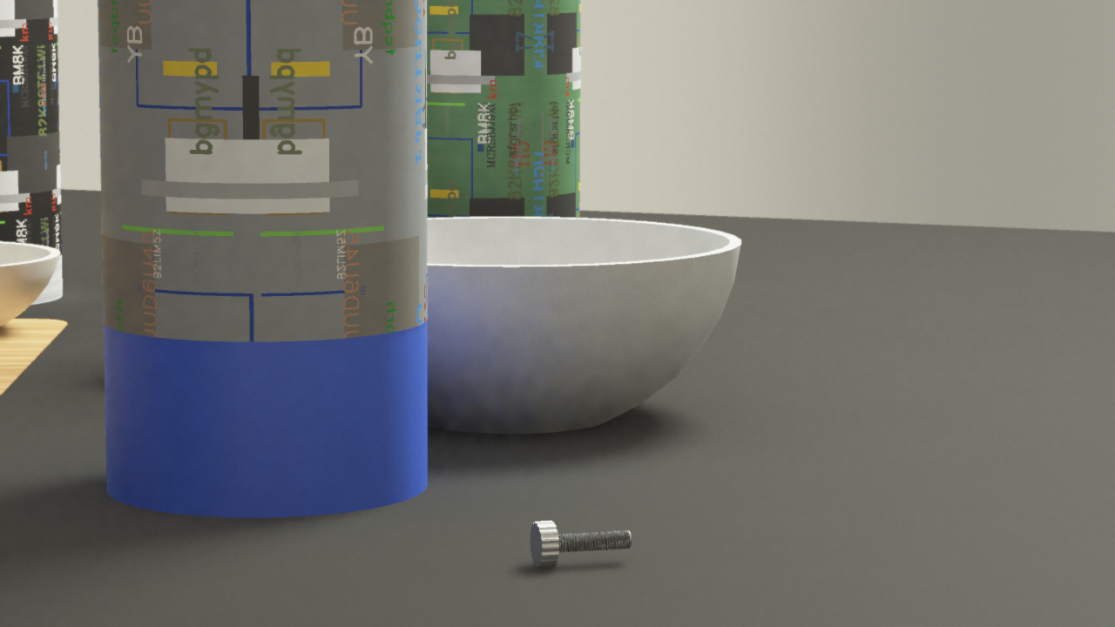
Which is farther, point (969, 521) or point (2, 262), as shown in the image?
point (2, 262)

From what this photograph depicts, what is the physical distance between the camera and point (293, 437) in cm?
66.3

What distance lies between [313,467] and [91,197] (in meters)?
0.786

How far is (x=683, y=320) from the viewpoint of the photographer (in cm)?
76.0

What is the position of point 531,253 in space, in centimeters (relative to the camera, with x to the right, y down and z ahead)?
(-0.7, -1.7, 85.2)

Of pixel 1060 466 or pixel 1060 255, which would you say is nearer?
pixel 1060 466

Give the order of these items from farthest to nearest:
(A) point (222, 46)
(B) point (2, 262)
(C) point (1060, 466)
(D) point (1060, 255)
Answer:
(D) point (1060, 255), (B) point (2, 262), (C) point (1060, 466), (A) point (222, 46)

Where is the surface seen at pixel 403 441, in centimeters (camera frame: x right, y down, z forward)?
(-3.6, 3.0, 68.2)

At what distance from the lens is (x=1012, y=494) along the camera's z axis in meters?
0.695

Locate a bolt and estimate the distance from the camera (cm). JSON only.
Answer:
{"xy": [556, 544], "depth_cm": 61.0}

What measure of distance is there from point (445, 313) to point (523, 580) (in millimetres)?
148

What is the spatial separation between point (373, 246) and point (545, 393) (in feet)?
0.331

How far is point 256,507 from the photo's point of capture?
2.178 ft

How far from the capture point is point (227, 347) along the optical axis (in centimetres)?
65.9

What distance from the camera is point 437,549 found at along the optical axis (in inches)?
24.85

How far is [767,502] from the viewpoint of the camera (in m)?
0.683

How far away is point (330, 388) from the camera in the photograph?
2.181 ft

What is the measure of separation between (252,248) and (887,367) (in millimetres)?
289
